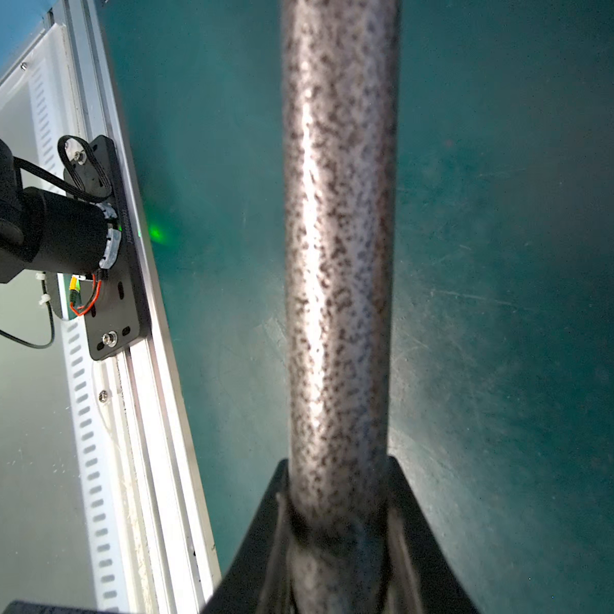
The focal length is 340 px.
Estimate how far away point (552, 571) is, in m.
0.169
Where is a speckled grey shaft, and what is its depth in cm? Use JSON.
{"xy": [338, 35], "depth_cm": 6.1}
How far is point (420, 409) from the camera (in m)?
0.202
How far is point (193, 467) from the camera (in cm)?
26.7
